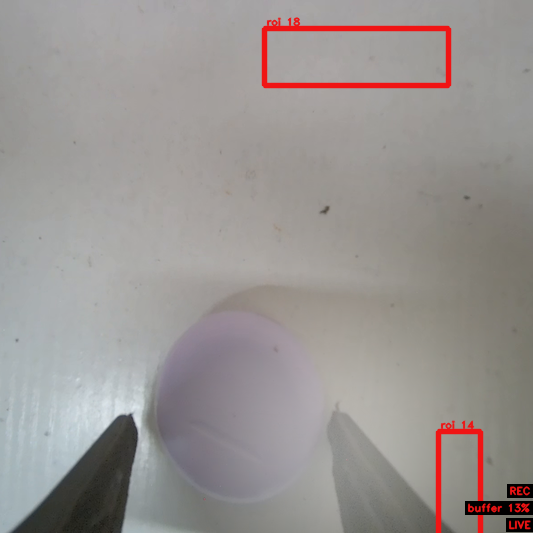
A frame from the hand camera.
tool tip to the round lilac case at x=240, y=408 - 12 millimetres
